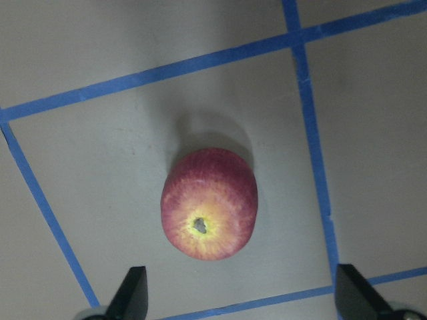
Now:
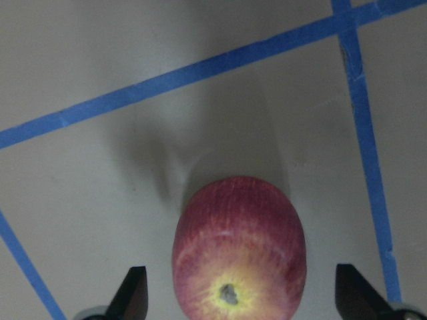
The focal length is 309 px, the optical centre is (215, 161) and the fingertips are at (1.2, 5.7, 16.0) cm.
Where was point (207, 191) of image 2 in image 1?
[189, 155]
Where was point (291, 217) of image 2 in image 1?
[248, 176]
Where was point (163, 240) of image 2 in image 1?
[153, 194]
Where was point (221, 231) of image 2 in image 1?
[196, 179]
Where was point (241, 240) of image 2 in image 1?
[209, 185]
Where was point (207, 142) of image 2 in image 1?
[191, 121]
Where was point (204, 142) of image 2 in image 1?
[189, 120]
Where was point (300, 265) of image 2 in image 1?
[250, 207]
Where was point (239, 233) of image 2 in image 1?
[208, 181]
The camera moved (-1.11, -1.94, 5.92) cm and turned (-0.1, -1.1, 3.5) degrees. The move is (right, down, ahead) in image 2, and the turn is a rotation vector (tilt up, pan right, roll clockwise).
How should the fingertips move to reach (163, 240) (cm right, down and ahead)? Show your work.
Same point in image 1: (153, 194)
Lens distortion: small
Without the rotation = (153, 194) rotated by (0.1, 1.1, -3.5) degrees = (161, 197)
Shift in y = 197 - 240 = -43 px
Pixels from centre = 197 - 161 = 36 px
Depth = (focal length * move down - pixels from centre * move ahead) / shift = (309 * (-1.94) - 36 * 5.92) / (-43) = (-599.46 - 213.12) / (-43) = -812.58 / (-43) = 18.9 cm
Right of the camera = (x - centre x) * depth / focal length = (163 - 215) * 18.9 / 309 = -3.2 cm
Down from the camera = (y - centre y) * depth / focal length = (240 - 161) * 18.9 / 309 = 4.8 cm
From the fingertips = (right, down, depth) - fingertips = (-3.2, 4.8, 18.9) - (1.2, 5.7, 16.0) = (-4.4, -0.9, 2.9) cm
Would closing now pinch that exact spot? no
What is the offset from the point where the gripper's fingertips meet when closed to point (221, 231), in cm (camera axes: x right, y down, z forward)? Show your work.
Same point in image 1: (196, 179)
Lens distortion: small
Without the rotation = (196, 179) rotated by (0.1, 1.1, -3.5) degrees = (203, 179)
Shift in y = 179 - 231 = -52 px
Pixels from centre = 179 - 161 = 18 px
Depth = (focal length * move down - pixels from centre * move ahead) / shift = (309 * (-1.94) - 18 * 5.92) / (-52) = (-599.46 - 106.56) / (-52) = -706.02 / (-52) = 13.6 cm
Right of the camera = (x - centre x) * depth / focal length = (221 - 215) * 13.6 / 309 = 0.3 cm
Down from the camera = (y - centre y) * depth / focal length = (231 - 161) * 13.6 / 309 = 3.1 cm
From the fingertips = (right, down, depth) - fingertips = (0.3, 3.1, 13.6) - (1.2, 5.7, 16.0) = (-0.9, -2.6, -2.4) cm
Would closing now pinch that exact spot? no
